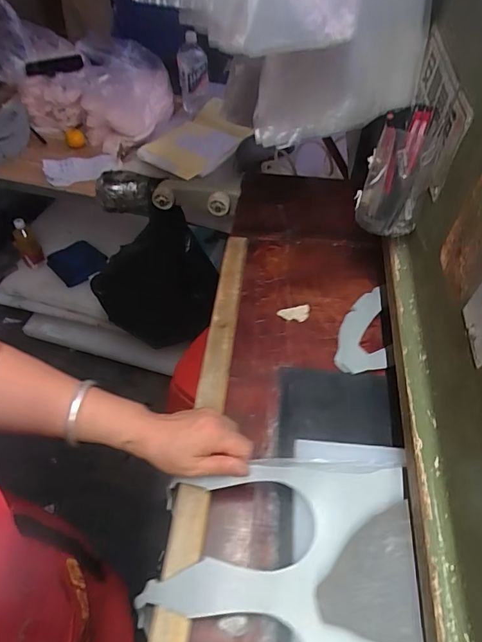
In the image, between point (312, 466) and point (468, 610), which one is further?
point (312, 466)

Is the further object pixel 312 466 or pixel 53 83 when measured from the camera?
pixel 53 83

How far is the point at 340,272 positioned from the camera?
0.66 meters

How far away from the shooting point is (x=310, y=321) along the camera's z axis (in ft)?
1.98

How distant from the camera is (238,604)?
0.37 meters

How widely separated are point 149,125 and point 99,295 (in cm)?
47.1

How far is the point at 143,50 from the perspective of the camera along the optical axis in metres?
1.19

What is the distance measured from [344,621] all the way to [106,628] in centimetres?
46.4

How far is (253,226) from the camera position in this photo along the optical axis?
2.386 feet

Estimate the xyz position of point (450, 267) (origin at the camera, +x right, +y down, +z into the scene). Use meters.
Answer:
(0.209, -0.054, 0.421)

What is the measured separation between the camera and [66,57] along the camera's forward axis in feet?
3.71

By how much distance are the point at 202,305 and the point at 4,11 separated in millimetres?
891

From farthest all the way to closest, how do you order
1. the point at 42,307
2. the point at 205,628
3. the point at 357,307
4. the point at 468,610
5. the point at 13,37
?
the point at 42,307 → the point at 13,37 → the point at 357,307 → the point at 205,628 → the point at 468,610

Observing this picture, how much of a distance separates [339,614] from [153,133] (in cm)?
111.8

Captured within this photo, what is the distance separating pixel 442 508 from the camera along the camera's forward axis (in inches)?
14.33

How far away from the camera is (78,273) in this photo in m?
1.39

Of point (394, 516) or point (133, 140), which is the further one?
point (133, 140)

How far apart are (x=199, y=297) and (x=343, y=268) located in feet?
1.66

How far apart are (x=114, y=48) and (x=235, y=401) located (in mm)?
1148

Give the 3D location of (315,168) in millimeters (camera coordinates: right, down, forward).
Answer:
(191, -393, 1085)

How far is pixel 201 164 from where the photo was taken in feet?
3.57

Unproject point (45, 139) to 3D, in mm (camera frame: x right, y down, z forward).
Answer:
(-542, -503, 1173)

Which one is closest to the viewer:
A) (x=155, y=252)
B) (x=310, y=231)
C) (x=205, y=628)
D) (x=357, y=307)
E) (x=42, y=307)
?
(x=205, y=628)
